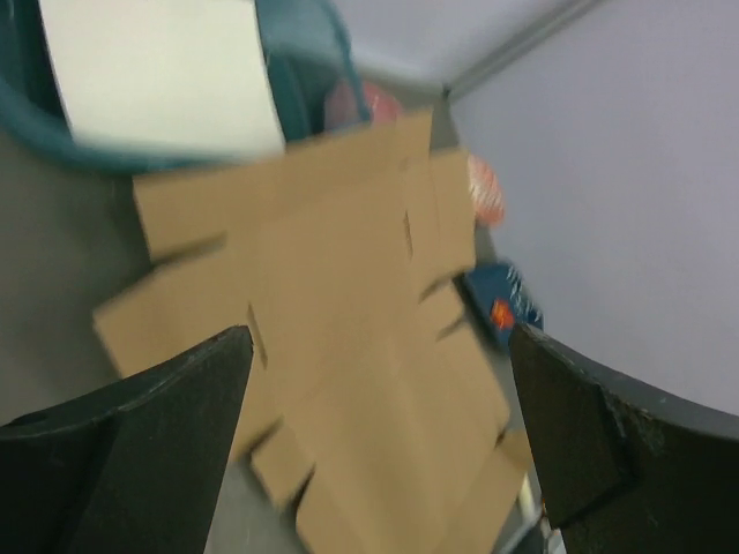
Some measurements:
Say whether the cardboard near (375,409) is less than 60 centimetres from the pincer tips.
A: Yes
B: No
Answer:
A
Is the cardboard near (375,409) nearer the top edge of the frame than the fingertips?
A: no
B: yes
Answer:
A
